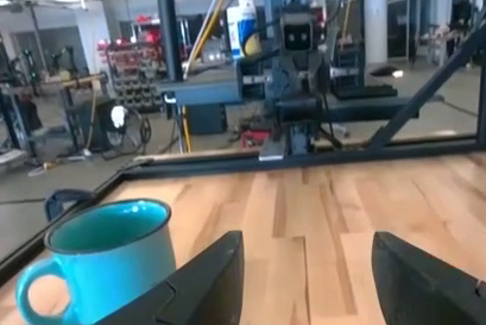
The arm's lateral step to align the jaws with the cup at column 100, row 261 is 15.9 cm to the left.
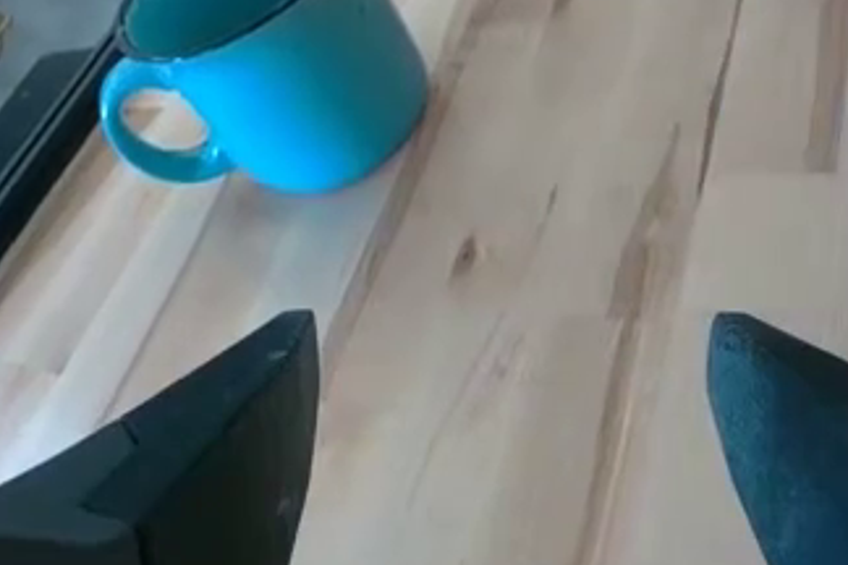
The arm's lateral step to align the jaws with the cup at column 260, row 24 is 7.6 cm to the left.
